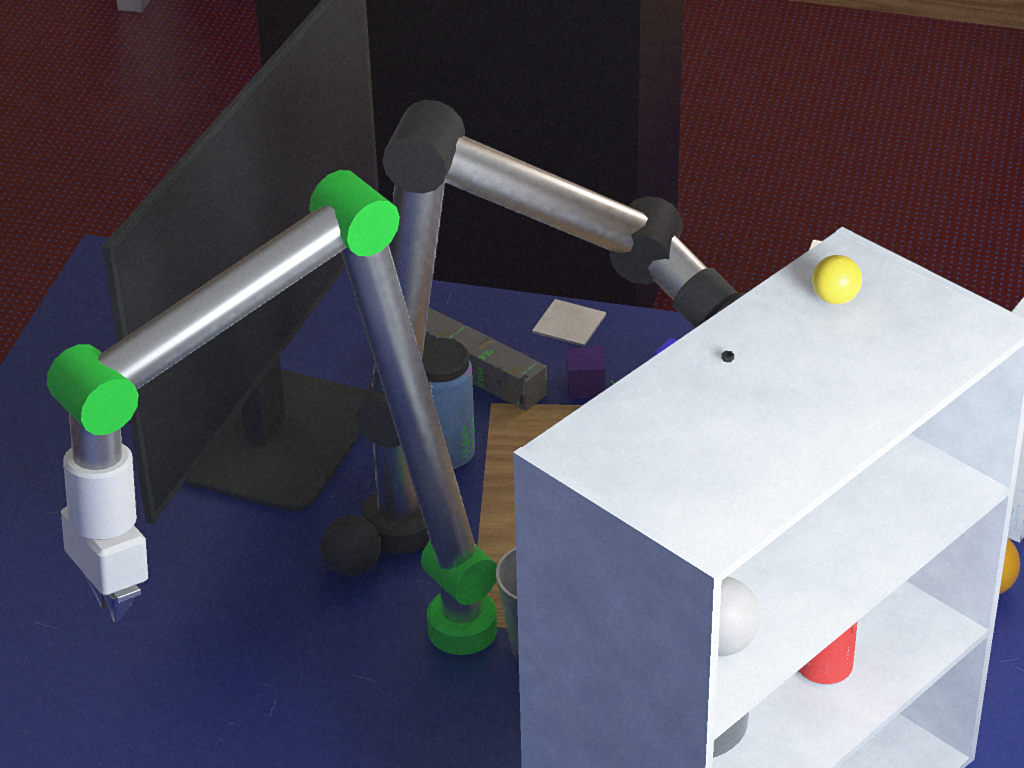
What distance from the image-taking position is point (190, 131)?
15.712 ft

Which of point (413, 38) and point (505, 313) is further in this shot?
point (413, 38)

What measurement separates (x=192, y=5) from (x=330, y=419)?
2.532 meters

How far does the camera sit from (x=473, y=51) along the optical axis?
3.869 m

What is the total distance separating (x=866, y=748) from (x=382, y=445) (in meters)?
0.594

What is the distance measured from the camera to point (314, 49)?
2646 millimetres

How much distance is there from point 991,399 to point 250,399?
3.104 feet

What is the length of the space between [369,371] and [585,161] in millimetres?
1137

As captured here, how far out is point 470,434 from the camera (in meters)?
2.751

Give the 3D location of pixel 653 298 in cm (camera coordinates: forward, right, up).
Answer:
(430.8, 25.2, 15.2)

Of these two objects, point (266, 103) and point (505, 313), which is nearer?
point (266, 103)

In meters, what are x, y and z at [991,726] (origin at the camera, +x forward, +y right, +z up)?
(2.449, 0.485, -0.346)

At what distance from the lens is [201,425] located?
8.498 ft

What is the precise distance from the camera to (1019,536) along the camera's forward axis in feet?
8.695

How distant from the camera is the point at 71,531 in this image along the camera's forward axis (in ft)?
7.112

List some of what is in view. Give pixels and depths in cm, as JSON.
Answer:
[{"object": "ball", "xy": [350, 545], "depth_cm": 259.3}, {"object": "tile", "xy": [569, 322], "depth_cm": 296.9}]

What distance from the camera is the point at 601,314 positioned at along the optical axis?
2.981 meters

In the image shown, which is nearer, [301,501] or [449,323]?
[301,501]
